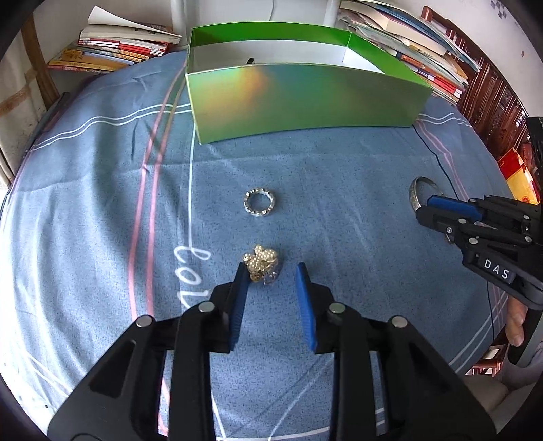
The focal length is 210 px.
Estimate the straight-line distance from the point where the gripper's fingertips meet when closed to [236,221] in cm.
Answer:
4.1

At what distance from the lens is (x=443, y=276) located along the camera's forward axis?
13.3 centimetres

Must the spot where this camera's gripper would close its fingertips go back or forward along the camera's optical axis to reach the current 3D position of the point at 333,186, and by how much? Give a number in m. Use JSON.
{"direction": "forward", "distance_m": 0.035}

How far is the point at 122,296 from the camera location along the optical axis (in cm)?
10.9

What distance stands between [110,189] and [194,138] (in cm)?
9.4

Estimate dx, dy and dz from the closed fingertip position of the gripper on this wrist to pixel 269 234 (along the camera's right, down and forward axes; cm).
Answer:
(-0.1, -2.2, 1.2)

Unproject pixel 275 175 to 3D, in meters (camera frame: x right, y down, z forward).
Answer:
(0.003, -0.032, 0.165)

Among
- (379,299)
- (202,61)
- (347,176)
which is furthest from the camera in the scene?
(202,61)

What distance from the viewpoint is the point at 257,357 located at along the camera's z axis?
0.339 ft

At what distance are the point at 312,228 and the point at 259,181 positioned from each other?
5.4cm

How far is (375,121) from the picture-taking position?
204 millimetres

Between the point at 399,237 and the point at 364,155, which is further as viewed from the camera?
the point at 364,155

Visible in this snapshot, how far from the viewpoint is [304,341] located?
11.0 centimetres

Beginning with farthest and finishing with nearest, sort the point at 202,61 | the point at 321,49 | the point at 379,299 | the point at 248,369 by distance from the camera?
the point at 321,49 → the point at 202,61 → the point at 379,299 → the point at 248,369

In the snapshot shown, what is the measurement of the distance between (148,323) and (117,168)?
6.55 inches

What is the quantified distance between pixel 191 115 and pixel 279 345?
0.225m

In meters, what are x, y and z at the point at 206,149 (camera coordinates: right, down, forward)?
(-0.058, -0.059, 0.174)

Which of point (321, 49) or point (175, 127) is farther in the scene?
point (321, 49)

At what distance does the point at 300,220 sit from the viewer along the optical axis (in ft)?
0.489

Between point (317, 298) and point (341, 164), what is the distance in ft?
0.437

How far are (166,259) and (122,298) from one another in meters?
0.046

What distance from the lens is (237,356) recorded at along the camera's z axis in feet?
0.337

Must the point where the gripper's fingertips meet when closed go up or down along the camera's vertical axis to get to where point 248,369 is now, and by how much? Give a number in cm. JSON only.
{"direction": "down", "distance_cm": 5.7}

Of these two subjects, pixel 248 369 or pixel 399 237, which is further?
pixel 399 237

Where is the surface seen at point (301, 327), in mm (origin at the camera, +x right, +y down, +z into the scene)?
(19, 69, 115)

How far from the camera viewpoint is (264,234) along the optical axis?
0.142 m

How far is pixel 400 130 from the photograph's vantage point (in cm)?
21.8
